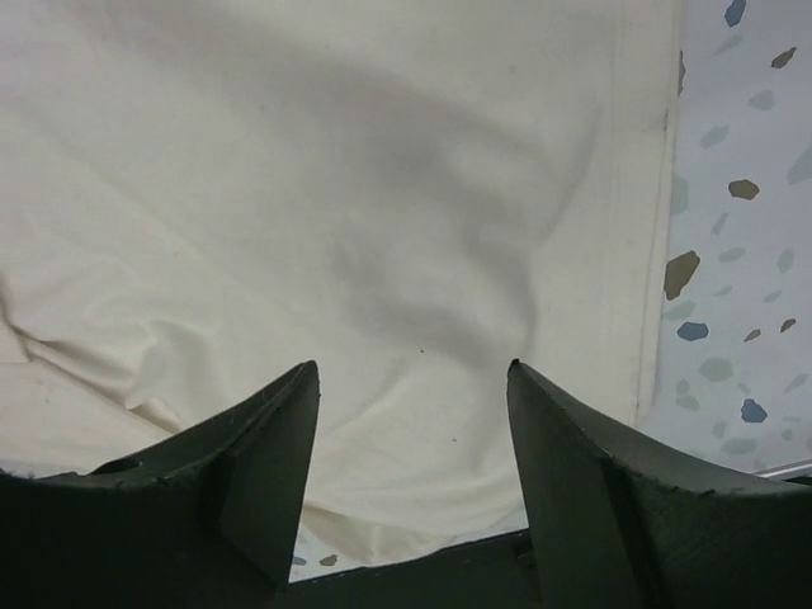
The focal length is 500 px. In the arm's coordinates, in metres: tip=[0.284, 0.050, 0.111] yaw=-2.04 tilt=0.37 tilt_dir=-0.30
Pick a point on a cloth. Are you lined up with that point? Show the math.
Cloth: pixel (410, 196)
Going straight down, the gripper lands at: (427, 245)
Error right in the image ≈ -0.008 m
Error up in the image ≈ 0.025 m
Image right, in the arm's axes = (cos(yaw), sin(yaw)) = (cos(-2.04), sin(-2.04)) = (-0.452, -0.892)
Image up, in the arm's axes = (-sin(yaw), cos(yaw)) = (0.892, -0.452)
Move = error right × image right + error up × image up = -0.008 × (-0.452, -0.892) + 0.025 × (0.892, -0.452) = (0.026, -0.004) m
Goal = tip + move = (0.284, 0.050) + (0.026, -0.004) = (0.310, 0.046) m
Distance to move = √(0.026² + (-0.004)²) = 0.026 m
Lined up (within 0.02 m)? 0.026 ≥ 0.02, so no
